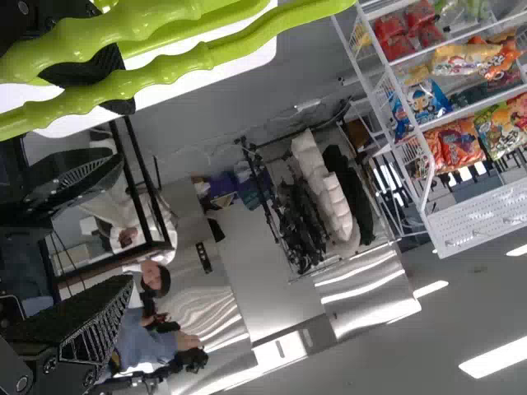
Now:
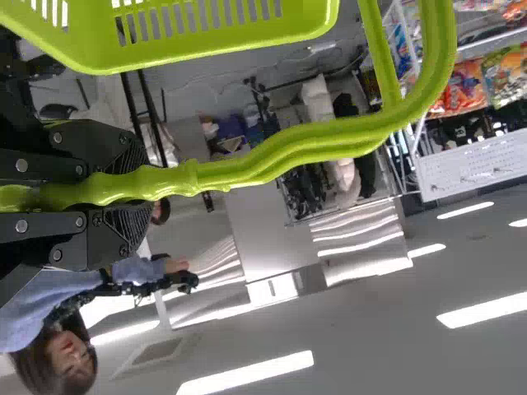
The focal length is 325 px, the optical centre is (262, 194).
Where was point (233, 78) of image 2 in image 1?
[224, 140]
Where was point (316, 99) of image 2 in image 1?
[306, 153]
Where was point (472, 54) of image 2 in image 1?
[463, 113]
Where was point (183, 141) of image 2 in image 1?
[176, 202]
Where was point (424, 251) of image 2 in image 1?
[428, 289]
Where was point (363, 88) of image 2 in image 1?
[349, 138]
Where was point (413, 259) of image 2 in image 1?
[420, 300]
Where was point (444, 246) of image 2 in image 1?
[447, 283]
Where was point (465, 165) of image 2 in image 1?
[474, 218]
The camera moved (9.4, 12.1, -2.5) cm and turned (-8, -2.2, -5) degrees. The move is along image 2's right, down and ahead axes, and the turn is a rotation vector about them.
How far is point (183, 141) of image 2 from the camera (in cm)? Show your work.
Same point in image 1: (176, 202)
Lens distortion: small
Without the rotation = (176, 202) rotated by (8, 2.2, 5) degrees = (190, 150)
Parallax in y = 150 − 141 = 9 px, too small to triangulate
Depth ≈ 384.1 cm
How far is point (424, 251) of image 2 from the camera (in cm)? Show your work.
Same point in image 1: (428, 289)
Lens distortion: small
Without the rotation = (428, 289) rotated by (8, 2.2, 5) degrees = (431, 257)
Parallax in x = 431 − 424 = 7 px, too small to triangulate
Depth ≈ 498.9 cm
